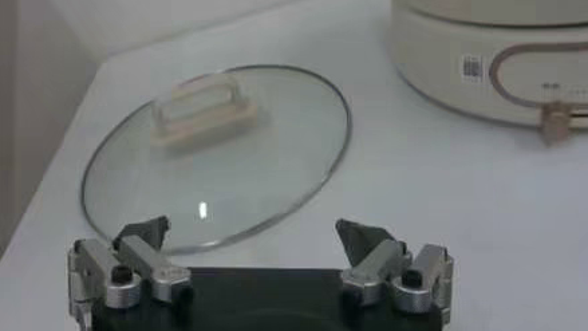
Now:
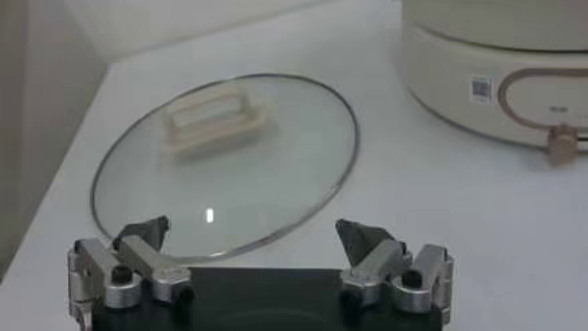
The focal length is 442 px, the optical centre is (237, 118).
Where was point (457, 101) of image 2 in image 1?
[449, 83]
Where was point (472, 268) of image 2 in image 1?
[468, 249]
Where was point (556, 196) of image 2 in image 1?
[552, 174]
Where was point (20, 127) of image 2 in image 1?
[11, 129]
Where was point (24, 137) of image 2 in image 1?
[15, 139]
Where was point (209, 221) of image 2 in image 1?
[203, 216]
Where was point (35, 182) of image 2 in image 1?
[28, 185]
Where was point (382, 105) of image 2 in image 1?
[374, 91]
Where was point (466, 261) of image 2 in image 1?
[463, 243]
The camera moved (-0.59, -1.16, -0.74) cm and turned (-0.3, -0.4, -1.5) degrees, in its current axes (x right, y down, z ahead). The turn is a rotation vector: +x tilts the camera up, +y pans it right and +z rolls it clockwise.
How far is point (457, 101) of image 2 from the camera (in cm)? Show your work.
Same point in image 1: (449, 83)
Lens distortion: small
With the camera's turn undone = (449, 83) rotated by (0.3, 0.4, 1.5) degrees = (454, 86)
Parallax in y = 86 - 101 = -15 px
Pixels from centre = 86 - 118 = -32 px
Depth = (focal length * move down - pixels from centre * move ahead) / parallax = (442 * (-1.16) - (-32) * (-0.74)) / (-15) = (-512.72 - 23.68) / (-15) = -536.4 / (-15) = 35.8 cm
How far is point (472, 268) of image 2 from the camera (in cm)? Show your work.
Same point in image 1: (468, 249)
Lens distortion: small
With the camera's turn undone = (468, 249) rotated by (0.3, 0.4, 1.5) degrees = (468, 253)
Parallax in y = 253 - 268 = -15 px
Pixels from centre = 253 - 118 = 135 px
Depth = (focal length * move down - pixels from centre * move ahead) / parallax = (442 * (-1.16) - 135 * (-0.74)) / (-15) = (-512.72 - (-99.9)) / (-15) = -412.82 / (-15) = 27.5 cm
